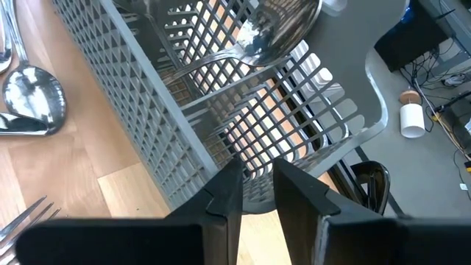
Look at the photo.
[INFO] fingertip-to-spoon at [33, 92] distance (mm): 209
